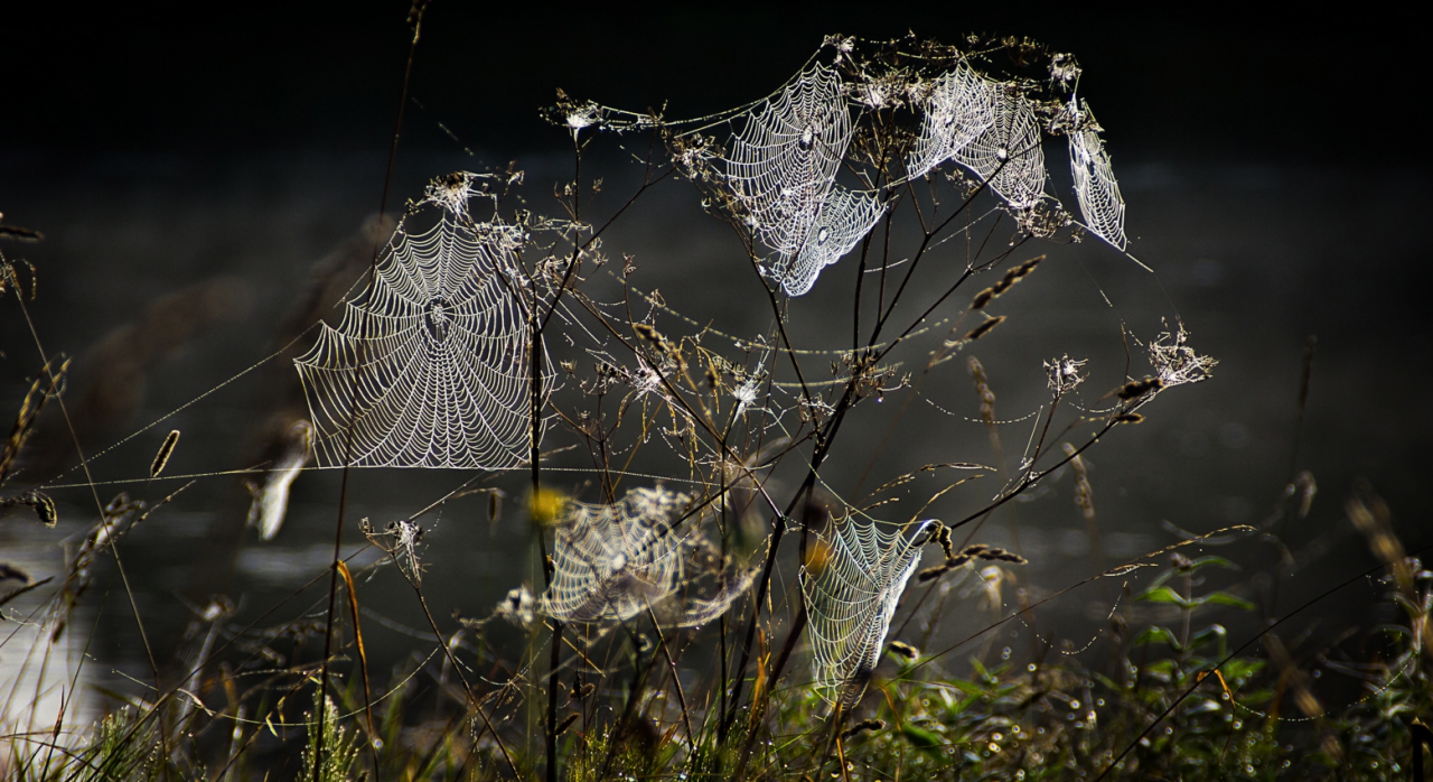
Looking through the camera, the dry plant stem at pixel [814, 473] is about 110.0 cm away.
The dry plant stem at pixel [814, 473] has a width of 0.6 cm.
